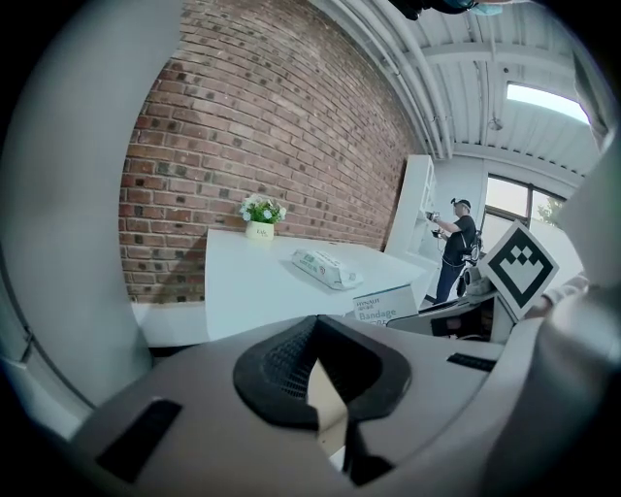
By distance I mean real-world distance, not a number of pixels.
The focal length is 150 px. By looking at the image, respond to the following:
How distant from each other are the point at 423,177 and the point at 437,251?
5.112 feet

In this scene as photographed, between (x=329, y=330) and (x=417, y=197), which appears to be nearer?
(x=329, y=330)

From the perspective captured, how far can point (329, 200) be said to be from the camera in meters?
0.946

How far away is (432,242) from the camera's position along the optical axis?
6.718 feet

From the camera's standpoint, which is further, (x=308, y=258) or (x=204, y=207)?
(x=204, y=207)

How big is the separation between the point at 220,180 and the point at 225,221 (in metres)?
0.185

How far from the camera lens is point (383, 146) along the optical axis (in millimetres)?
1128

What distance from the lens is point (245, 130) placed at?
0.512 metres

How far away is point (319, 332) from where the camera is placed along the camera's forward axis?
0.099 m

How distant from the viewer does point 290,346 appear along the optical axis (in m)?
0.077

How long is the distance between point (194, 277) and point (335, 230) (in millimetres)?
921

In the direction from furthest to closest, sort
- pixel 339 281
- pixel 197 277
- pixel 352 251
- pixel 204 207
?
pixel 352 251
pixel 197 277
pixel 204 207
pixel 339 281

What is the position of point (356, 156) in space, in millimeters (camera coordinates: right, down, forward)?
(328, -669, 964)

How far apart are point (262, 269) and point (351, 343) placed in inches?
12.23

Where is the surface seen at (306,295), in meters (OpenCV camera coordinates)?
(-0.012, 0.097, 0.281)

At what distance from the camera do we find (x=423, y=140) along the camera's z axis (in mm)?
1707

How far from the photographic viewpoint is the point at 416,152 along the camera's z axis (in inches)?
65.72

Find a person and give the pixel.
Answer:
[454, 243]
